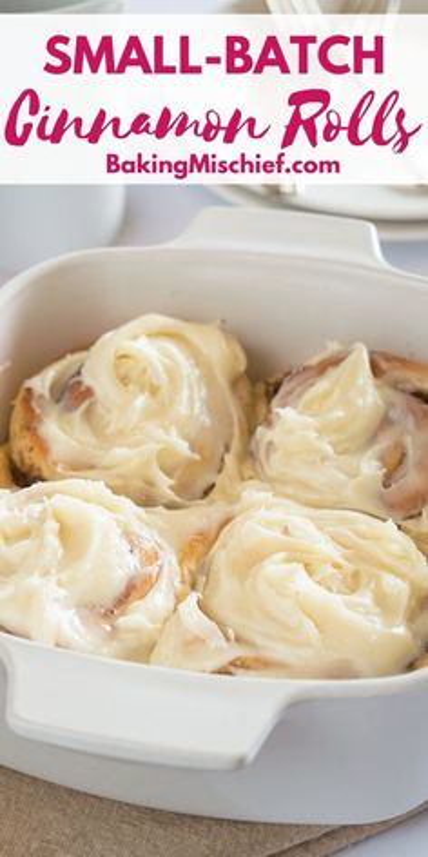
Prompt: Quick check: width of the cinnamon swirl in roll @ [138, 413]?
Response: 3.8in

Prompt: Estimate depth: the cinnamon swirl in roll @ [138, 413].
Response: 34.6in

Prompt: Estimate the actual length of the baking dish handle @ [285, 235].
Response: 3.1in

